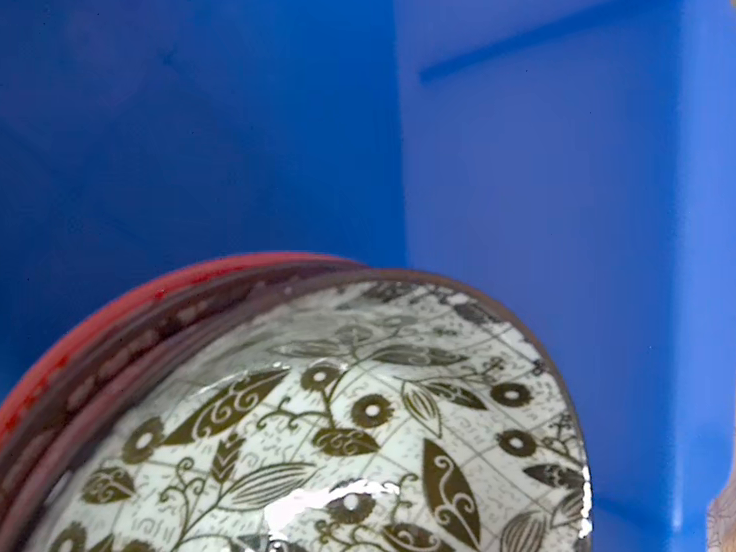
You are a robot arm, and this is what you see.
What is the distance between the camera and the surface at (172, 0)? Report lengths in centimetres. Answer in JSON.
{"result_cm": 17.2}
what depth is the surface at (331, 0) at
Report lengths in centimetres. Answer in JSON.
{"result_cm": 19.1}
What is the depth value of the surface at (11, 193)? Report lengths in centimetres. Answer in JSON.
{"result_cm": 15.7}
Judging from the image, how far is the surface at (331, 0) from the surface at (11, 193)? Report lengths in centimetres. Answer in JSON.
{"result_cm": 9.4}
